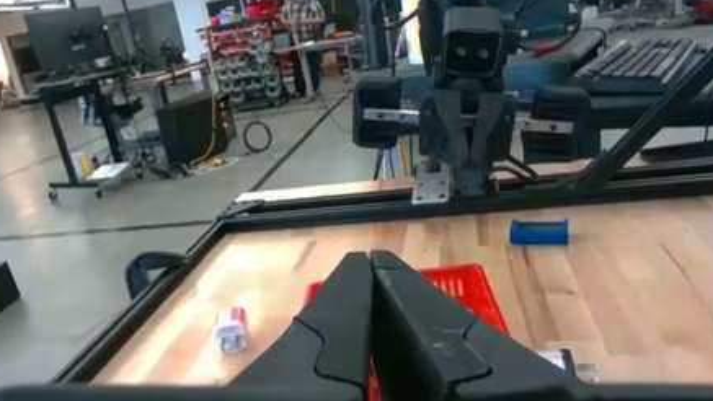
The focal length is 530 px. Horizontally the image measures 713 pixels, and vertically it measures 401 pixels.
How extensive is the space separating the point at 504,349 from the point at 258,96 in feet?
18.08

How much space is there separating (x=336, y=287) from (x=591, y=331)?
42.4 cm

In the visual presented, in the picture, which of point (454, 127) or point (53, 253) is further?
point (53, 253)

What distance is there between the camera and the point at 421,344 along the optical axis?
0.07 meters

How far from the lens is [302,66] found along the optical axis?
17.463ft

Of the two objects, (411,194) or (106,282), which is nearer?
(411,194)

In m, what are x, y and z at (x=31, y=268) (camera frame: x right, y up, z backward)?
(-1.851, -0.387, -2.892)

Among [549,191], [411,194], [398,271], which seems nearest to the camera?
[398,271]

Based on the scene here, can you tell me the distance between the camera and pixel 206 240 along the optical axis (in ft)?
2.37

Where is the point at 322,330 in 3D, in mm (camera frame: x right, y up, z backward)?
(-5, -17, -71)

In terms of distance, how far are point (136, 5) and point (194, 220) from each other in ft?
9.76

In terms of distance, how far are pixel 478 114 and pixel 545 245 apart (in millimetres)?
243

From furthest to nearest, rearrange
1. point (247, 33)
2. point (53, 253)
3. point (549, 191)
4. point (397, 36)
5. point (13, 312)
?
1. point (247, 33)
2. point (53, 253)
3. point (13, 312)
4. point (397, 36)
5. point (549, 191)

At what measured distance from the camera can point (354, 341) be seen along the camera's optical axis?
0.224 ft

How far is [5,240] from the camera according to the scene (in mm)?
3380

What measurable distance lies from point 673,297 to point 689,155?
368 mm

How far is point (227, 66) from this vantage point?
5177 millimetres

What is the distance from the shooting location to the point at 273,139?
4692 mm

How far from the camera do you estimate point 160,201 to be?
366.4cm

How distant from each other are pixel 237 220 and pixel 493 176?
37.3 cm

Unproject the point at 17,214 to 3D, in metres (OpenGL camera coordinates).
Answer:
(-2.617, -0.109, -3.888)

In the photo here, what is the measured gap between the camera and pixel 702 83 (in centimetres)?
62.5

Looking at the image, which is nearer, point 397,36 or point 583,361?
point 583,361
